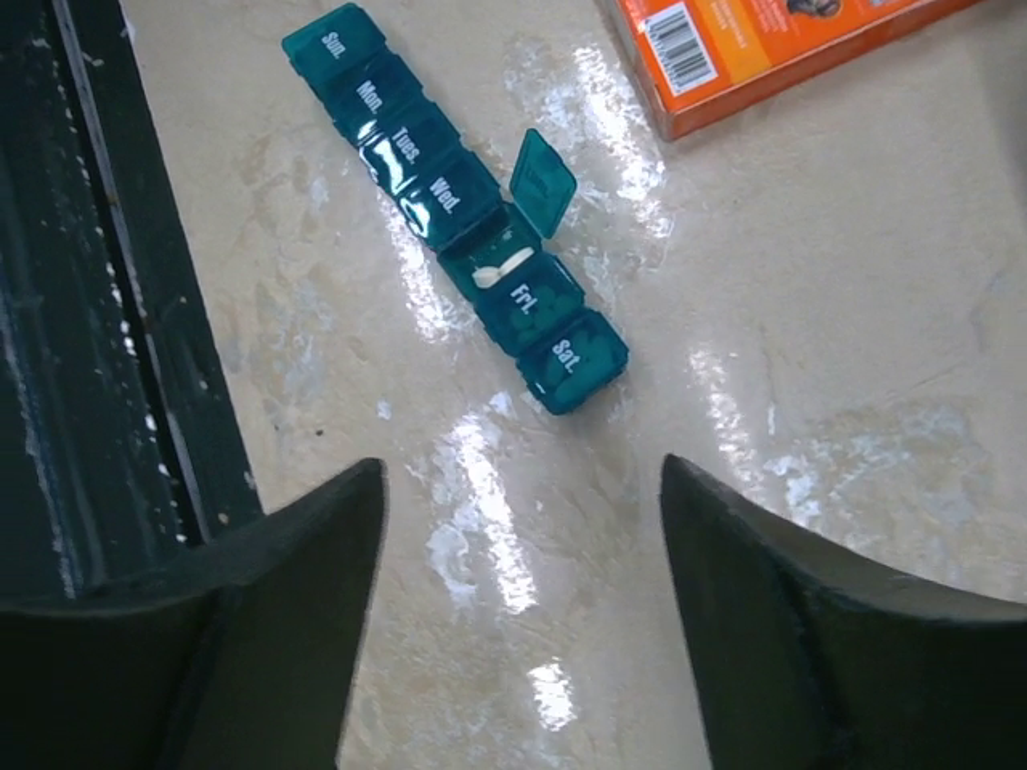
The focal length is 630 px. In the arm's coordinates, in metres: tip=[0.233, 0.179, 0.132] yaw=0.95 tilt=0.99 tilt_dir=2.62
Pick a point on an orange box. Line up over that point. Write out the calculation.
Orange box: pixel (708, 56)
Spot straight below the gripper: (566, 467)
Offset right in the image ≈ 0.060 m
Offset up in the image ≈ 0.157 m
Image right, in the arm's axes = (cos(yaw), sin(yaw)) = (cos(0.95), sin(0.95)) = (0.582, 0.813)
Image up, in the arm's axes = (-sin(yaw), cos(yaw)) = (-0.813, 0.582)
Move = offset right × image right + offset up × image up = 0.060 × (0.582, 0.813) + 0.157 × (-0.813, 0.582) = (-0.093, 0.140) m
New position = tip + move = (0.233, 0.179) + (-0.093, 0.140) = (0.140, 0.319) m
Length of the move = √((-0.093)² + 0.140²) = 0.168 m
Already lined up (within 0.02 m)? 0.168 ≥ 0.02, so no
